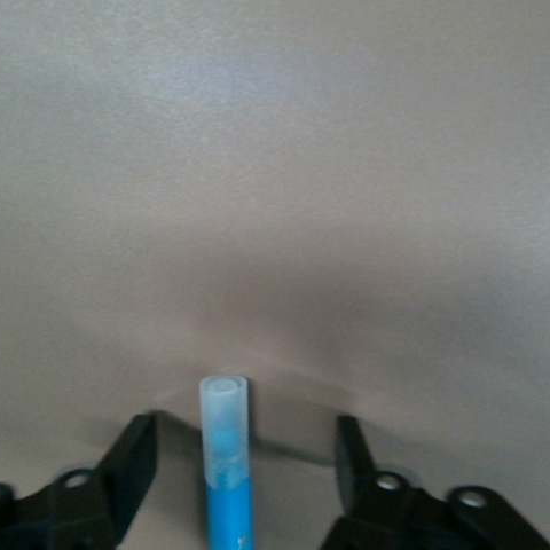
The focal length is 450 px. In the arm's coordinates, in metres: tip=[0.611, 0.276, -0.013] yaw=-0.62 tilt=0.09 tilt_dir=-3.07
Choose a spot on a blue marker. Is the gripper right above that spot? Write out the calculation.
Blue marker: pixel (227, 460)
Spot straight below the gripper: (249, 438)
Gap right in the picture ≈ -0.005 m
Gap up in the picture ≈ 0.002 m
Picture right, in the arm's axes = (cos(yaw), sin(yaw)) = (cos(-0.62), sin(-0.62)) = (0.814, -0.581)
Picture up, in the arm's axes = (-sin(yaw), cos(yaw)) = (0.581, 0.814)
Move = gap right × picture right + gap up × picture up = -0.005 × (0.814, -0.581) + 0.002 × (0.581, 0.814) = (-0.003, 0.005) m
New position = tip + move = (0.611, 0.276) + (-0.003, 0.005) = (0.608, 0.281) m
Length of the move = √((-0.003)² + 0.005²) = 0.006 m
Lined up (within 0.02 m)? 0.006 < 0.02, so yes
